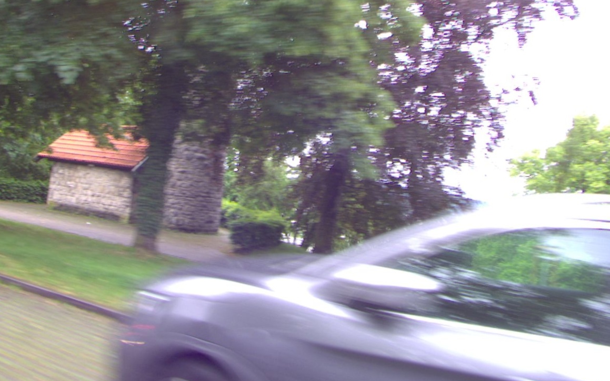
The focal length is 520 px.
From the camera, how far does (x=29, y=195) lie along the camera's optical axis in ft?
89.3

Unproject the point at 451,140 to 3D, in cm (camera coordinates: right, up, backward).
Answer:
(482, 160, -1762)

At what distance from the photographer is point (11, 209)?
74.5 ft

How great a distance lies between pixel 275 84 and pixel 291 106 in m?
3.04

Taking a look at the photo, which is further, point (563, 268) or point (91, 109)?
point (91, 109)

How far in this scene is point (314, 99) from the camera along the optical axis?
9.30 m

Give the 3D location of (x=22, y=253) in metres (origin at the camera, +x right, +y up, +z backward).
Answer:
(-4.21, -0.90, -7.43)

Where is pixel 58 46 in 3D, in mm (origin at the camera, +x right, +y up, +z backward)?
(-3593, 2021, -7353)

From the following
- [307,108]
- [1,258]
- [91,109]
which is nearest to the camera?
[1,258]

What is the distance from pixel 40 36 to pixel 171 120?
3.20 metres

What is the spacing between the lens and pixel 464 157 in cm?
1728

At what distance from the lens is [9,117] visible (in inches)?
665

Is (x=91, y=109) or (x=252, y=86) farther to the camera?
(x=91, y=109)

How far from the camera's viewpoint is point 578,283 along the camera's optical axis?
5.76 ft

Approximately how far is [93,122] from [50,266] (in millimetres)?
9103

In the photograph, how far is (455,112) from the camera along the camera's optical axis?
17941 mm

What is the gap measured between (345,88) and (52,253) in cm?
561

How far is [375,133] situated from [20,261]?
645cm

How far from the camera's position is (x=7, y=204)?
24483 mm

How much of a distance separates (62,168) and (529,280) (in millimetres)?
26224

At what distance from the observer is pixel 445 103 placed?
16.3m

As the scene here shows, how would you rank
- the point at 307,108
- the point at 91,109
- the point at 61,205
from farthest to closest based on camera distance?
the point at 61,205 > the point at 91,109 > the point at 307,108

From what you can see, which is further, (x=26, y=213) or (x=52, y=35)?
(x=26, y=213)
